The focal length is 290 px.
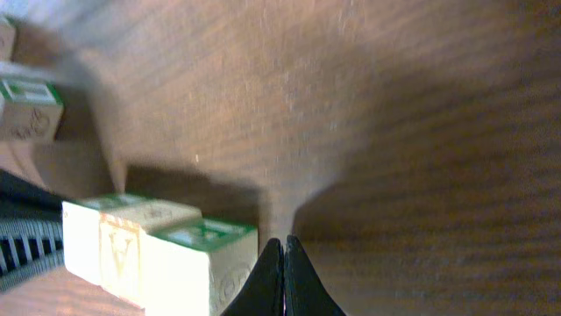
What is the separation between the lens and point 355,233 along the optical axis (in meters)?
0.091

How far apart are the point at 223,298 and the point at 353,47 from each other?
0.294ft

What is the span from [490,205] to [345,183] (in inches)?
1.51

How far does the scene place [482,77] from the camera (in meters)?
0.073

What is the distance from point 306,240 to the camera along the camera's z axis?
0.100 meters

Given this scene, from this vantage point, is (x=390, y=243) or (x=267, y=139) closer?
(x=390, y=243)

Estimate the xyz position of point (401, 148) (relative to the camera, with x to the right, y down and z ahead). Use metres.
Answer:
(0.036, -0.002, 0.083)

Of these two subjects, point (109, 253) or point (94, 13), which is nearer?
point (109, 253)

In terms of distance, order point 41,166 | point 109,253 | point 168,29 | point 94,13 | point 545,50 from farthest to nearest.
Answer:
point 41,166, point 94,13, point 168,29, point 109,253, point 545,50

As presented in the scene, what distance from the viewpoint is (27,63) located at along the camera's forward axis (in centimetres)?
20.9

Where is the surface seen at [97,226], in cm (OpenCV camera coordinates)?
(-7.0, 2.7, 11.0)

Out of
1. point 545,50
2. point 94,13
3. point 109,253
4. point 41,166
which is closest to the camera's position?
point 545,50

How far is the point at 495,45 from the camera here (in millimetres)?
71

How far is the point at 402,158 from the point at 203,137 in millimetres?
79

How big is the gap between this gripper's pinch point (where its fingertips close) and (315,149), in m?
0.039

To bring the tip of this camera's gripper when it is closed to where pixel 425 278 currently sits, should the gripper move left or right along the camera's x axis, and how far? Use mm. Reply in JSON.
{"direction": "right", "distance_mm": 43}

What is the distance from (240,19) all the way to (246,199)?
70 millimetres

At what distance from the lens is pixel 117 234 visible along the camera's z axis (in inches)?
4.08

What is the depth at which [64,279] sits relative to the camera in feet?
0.635

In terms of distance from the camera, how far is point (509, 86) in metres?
0.070

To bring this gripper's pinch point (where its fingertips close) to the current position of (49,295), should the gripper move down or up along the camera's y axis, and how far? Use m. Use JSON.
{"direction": "down", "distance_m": 0.066}

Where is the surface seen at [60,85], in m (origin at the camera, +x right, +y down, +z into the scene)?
(-0.143, -0.047, 0.185)

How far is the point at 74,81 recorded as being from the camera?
0.176m

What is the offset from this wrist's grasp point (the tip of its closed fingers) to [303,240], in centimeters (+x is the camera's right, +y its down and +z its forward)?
(0.9, -0.5, 0.6)

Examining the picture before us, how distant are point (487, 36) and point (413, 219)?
0.170 ft

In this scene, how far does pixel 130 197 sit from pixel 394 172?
121mm

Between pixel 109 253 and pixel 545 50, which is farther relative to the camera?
pixel 109 253
